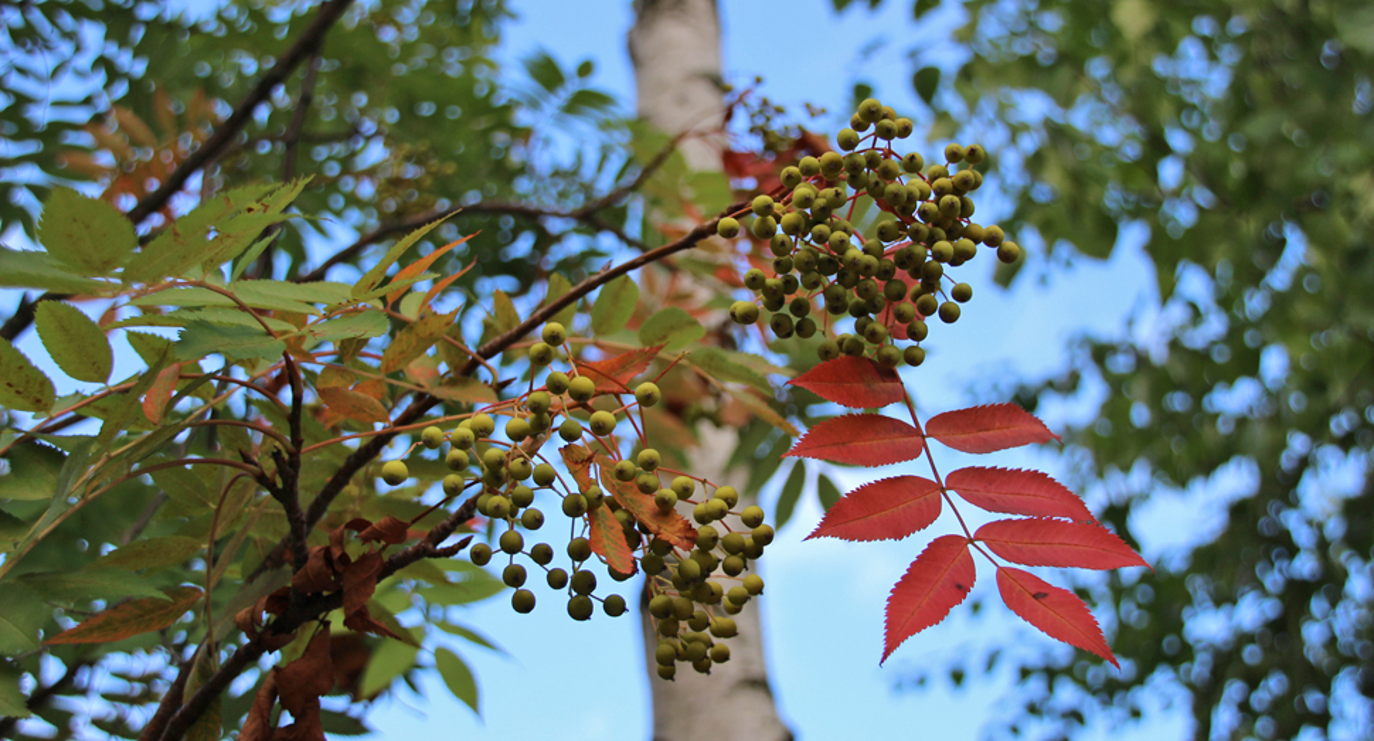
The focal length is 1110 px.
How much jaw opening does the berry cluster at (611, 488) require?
~94 mm.
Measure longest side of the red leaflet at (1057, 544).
~51 mm.
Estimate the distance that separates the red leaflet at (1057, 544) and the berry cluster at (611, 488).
~128 mm.
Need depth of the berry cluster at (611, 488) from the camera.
~313 mm.
